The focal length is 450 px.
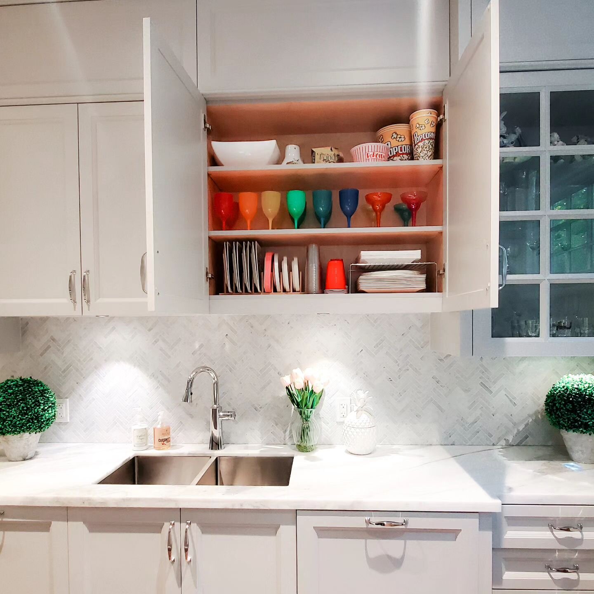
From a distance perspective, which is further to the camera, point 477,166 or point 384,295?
point 384,295

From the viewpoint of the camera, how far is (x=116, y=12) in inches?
63.1

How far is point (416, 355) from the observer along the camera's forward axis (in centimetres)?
188

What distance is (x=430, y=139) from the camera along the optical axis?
1626 millimetres

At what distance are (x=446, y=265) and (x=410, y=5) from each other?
904mm

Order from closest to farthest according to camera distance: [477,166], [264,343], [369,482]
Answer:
1. [477,166]
2. [369,482]
3. [264,343]

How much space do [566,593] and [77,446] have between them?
1.84m

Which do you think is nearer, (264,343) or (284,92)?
(284,92)

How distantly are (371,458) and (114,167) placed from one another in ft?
4.68

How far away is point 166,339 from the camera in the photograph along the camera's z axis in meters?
1.93

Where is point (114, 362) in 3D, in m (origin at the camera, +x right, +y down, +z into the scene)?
(-0.79, 0.28, 1.95)

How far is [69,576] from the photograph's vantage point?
1396 mm

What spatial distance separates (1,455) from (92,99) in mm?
1413

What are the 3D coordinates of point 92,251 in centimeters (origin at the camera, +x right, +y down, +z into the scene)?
(-74, -17, 162)

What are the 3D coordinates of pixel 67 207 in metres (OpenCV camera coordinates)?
(-0.83, -0.32, 1.62)

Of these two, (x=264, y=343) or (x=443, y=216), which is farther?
(x=264, y=343)

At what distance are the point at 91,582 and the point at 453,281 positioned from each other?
1.49 m

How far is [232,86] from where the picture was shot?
5.22 ft

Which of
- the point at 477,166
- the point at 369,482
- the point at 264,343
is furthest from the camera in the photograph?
the point at 264,343

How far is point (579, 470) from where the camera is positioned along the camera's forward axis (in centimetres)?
155

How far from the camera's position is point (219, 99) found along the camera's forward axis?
1.64 metres

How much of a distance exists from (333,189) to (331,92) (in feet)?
1.27

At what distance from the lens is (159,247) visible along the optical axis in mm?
1214
